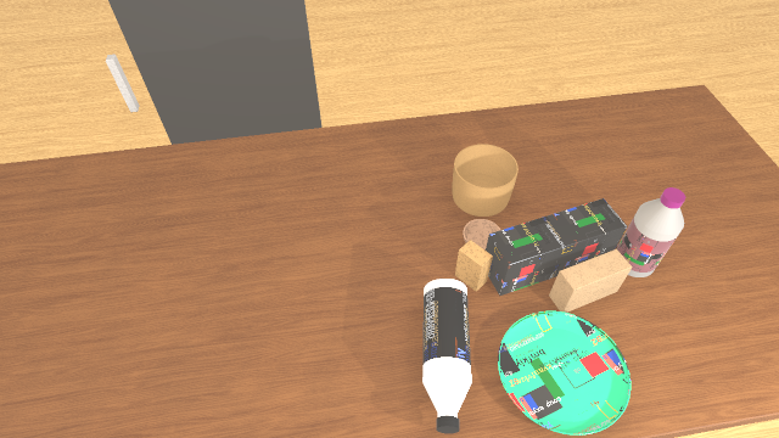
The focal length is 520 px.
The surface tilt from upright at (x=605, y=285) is 0°.
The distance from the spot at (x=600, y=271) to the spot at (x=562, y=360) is 14.3 centimeters.
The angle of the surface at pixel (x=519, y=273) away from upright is 0°.
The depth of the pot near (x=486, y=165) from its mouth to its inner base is 7.1 centimeters.
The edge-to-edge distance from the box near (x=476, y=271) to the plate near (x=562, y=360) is 8.2 centimeters.
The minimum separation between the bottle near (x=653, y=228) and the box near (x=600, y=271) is 3.2 centimeters.
